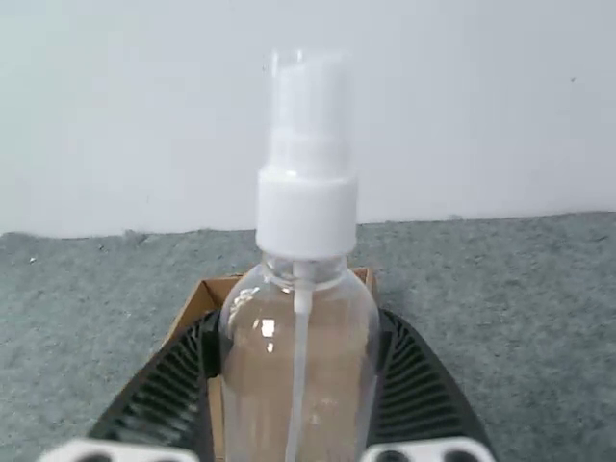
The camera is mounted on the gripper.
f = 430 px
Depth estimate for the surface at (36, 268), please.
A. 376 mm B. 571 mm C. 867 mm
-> B.
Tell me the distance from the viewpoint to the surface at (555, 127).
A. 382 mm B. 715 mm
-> A.
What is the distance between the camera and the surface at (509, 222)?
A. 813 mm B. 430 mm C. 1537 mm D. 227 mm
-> B.
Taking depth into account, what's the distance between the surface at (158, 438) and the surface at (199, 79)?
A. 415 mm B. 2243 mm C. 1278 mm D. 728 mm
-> A.
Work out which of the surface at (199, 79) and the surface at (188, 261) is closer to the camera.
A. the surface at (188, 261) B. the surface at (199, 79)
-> B.
